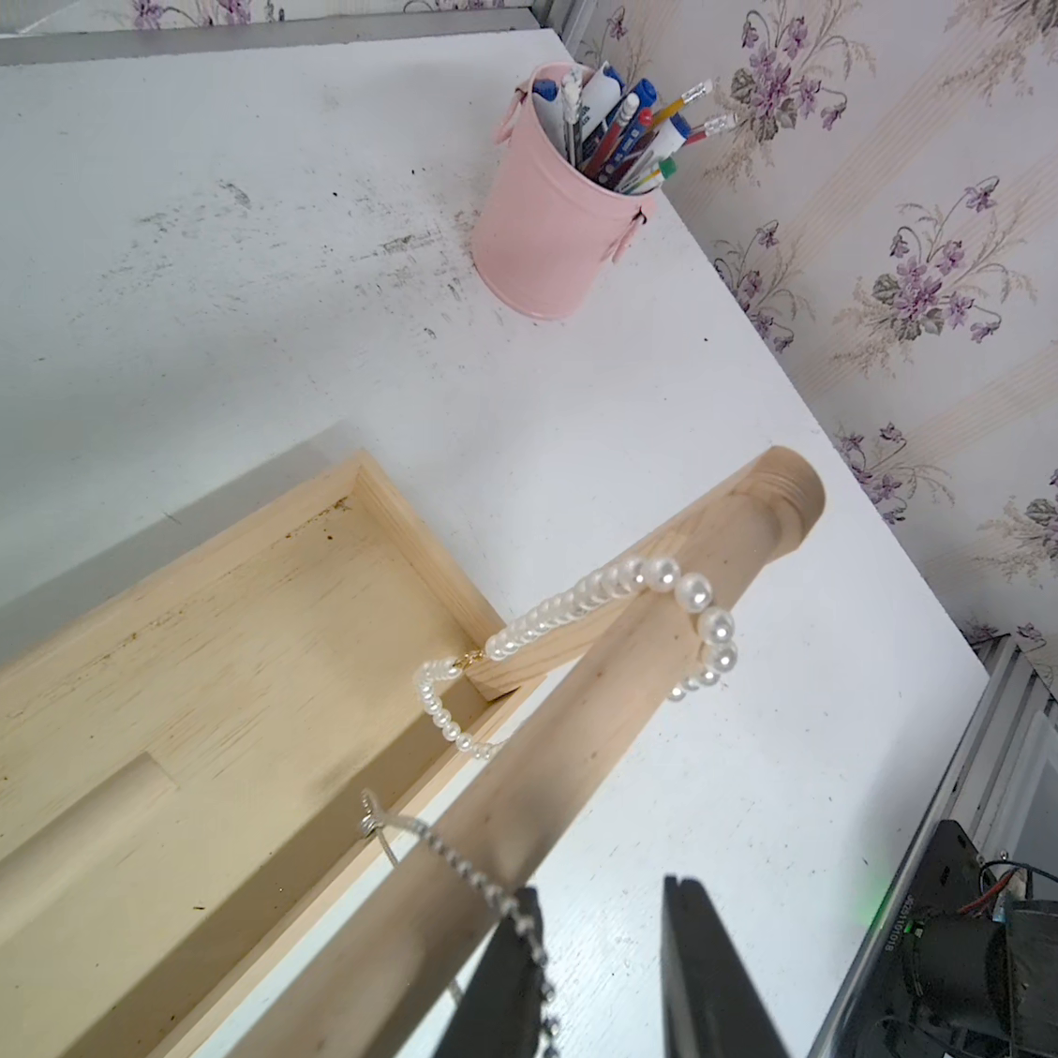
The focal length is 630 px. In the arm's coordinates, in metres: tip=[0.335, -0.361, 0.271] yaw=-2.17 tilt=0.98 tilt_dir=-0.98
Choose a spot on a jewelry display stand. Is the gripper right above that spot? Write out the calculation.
Jewelry display stand: pixel (7, 911)
Spot straight below the gripper: (350, 868)
Offset right in the picture ≈ -0.094 m
Offset up in the picture ≈ -0.004 m
Picture right, in the arm's axes = (cos(yaw), sin(yaw)) = (cos(-2.17), sin(-2.17)) = (-0.564, -0.826)
Picture up, in the arm's axes = (-sin(yaw), cos(yaw)) = (0.826, -0.564)
Move = offset right × picture right + offset up × picture up = -0.094 × (-0.564, -0.826) + (-0.004) × (0.826, -0.564) = (0.050, 0.080) m
New position = tip + move = (0.335, -0.361) + (0.050, 0.080) = (0.385, -0.281) m
Distance to move = √(0.050² + 0.080²) = 0.094 m
Lined up (within 0.02 m)? 0.094 ≥ 0.02, so no
